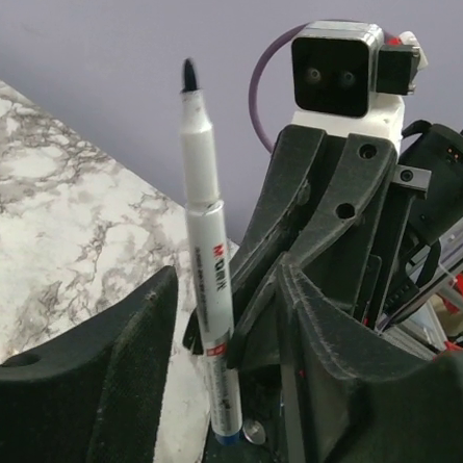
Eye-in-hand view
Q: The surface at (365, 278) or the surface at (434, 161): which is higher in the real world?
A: The surface at (434, 161).
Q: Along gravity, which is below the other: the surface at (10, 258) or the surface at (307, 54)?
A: The surface at (10, 258).
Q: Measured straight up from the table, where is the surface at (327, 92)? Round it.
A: 33 centimetres.
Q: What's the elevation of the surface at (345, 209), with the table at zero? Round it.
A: 31 centimetres.
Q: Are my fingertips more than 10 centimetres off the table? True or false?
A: True.
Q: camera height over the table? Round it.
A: 36 centimetres.
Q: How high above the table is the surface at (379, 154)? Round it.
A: 33 centimetres.
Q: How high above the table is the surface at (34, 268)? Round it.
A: 0 centimetres.
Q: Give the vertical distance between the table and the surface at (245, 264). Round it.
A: 28 centimetres.
